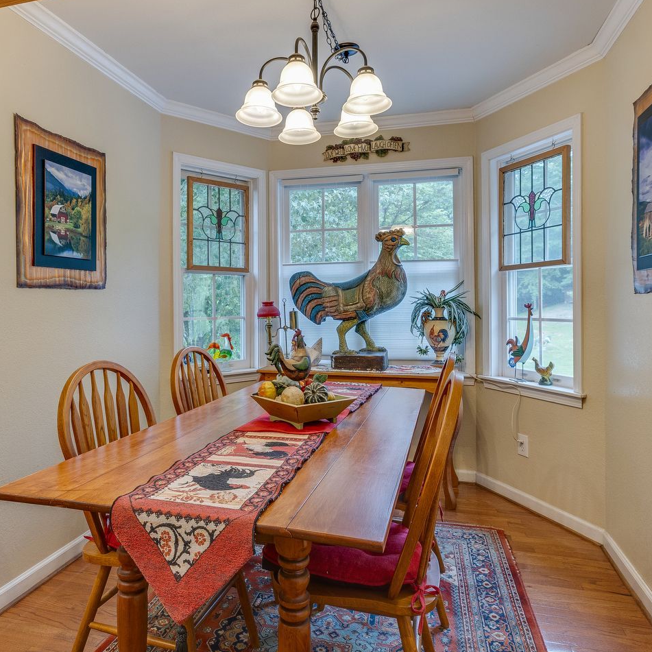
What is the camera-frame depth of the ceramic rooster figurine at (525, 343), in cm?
328.3
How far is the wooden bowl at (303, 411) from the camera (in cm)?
182.6
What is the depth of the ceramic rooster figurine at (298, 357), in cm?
206.6
